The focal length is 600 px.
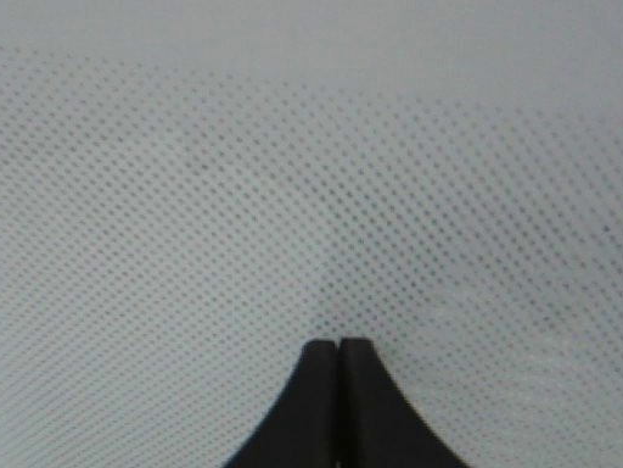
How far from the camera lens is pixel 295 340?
0.136m

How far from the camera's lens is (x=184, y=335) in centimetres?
13.9

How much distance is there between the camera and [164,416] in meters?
0.145

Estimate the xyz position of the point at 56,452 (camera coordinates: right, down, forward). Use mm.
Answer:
(-64, 55, 156)

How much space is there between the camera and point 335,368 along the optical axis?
0.104m

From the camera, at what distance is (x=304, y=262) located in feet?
0.431

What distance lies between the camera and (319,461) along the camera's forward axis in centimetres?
7.7

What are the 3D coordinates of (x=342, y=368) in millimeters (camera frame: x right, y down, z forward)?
(5, 23, 104)

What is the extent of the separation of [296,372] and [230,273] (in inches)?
1.53

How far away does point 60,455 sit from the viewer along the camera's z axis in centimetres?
15.6

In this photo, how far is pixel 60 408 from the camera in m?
0.151

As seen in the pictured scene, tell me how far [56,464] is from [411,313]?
0.100 m

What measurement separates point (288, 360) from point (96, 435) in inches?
2.10

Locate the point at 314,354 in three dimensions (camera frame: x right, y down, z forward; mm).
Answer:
(1, 22, 110)

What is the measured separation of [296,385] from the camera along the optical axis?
9.8cm
